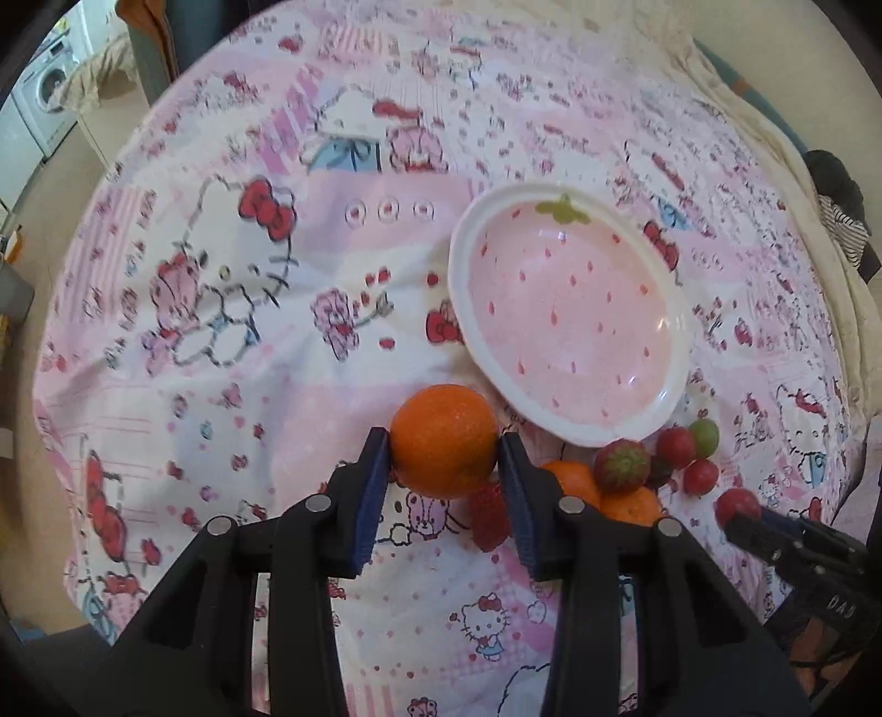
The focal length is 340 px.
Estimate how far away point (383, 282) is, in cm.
19.6
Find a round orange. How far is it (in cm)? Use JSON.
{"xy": [444, 439], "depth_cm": 10.5}
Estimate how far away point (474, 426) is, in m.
0.109
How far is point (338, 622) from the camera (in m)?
0.128
